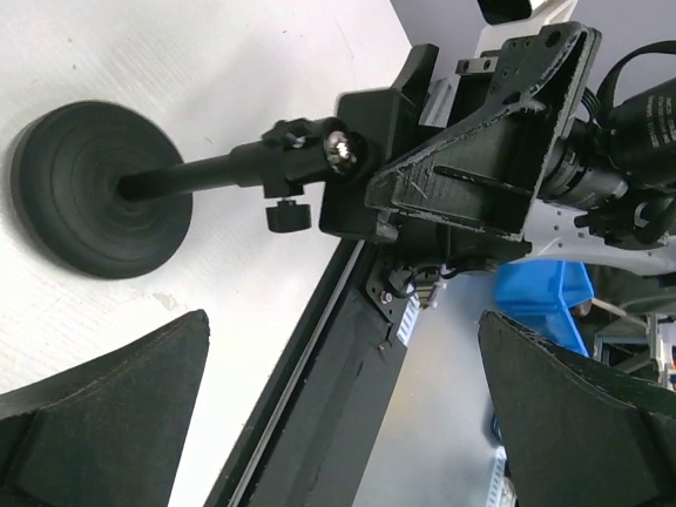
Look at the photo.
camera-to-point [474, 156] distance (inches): 8.6
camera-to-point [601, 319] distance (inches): 160.1
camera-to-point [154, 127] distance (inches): 12.7
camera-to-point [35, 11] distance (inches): 11.0
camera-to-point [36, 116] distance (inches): 10.8
